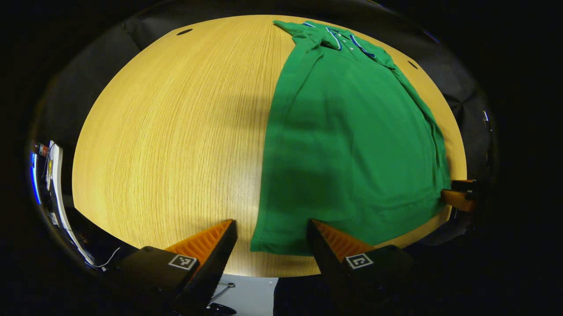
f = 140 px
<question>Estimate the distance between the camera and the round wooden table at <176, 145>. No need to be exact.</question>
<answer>about 12 centimeters</answer>
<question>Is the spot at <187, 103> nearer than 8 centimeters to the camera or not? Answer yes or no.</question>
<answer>no</answer>
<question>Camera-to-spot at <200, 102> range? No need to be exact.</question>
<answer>about 12 centimeters</answer>
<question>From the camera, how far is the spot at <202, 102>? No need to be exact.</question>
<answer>about 12 centimeters</answer>
